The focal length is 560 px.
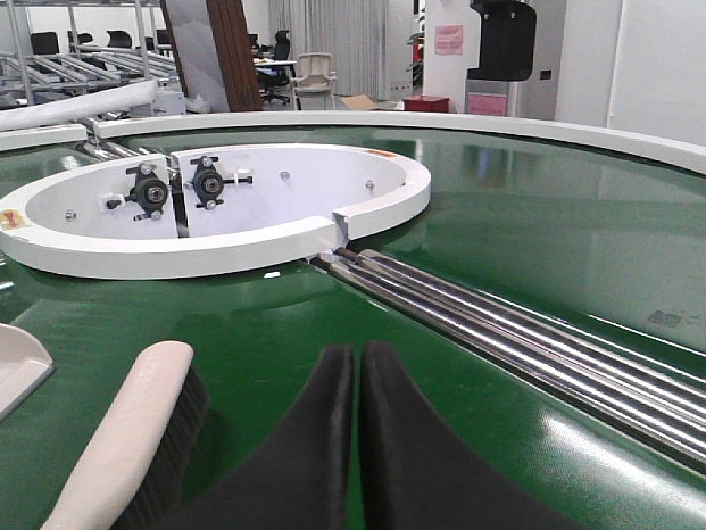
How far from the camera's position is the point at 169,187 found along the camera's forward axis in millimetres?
1060

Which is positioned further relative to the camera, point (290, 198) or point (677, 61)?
point (677, 61)

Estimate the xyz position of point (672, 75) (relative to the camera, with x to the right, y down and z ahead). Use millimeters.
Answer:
(1781, -1059, 3116)

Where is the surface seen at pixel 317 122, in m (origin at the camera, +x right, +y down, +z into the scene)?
(-0.103, -0.421, 1.641)

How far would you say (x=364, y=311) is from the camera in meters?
0.54

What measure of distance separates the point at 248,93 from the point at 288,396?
1836 mm

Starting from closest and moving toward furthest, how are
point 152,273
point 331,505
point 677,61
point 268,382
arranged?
point 331,505 → point 268,382 → point 152,273 → point 677,61

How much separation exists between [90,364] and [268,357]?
0.473 ft

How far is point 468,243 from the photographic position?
2.316ft

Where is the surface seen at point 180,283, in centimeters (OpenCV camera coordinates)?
(-18.3, 2.0, 60.0)

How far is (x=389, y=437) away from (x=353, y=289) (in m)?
0.50

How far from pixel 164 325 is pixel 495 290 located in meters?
0.33

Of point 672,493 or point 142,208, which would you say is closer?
point 672,493

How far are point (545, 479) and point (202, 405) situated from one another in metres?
0.23

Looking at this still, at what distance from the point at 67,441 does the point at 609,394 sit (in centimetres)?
37.5

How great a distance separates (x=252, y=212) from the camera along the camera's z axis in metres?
1.17

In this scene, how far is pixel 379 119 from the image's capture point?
63.68 inches

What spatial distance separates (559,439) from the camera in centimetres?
36.8

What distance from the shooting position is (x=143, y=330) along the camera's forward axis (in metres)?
0.51

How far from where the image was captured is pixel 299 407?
89mm

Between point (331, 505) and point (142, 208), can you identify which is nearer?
point (331, 505)

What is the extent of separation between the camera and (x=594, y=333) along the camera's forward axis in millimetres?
491

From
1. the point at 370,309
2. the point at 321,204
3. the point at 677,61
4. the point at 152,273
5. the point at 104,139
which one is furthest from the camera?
the point at 677,61
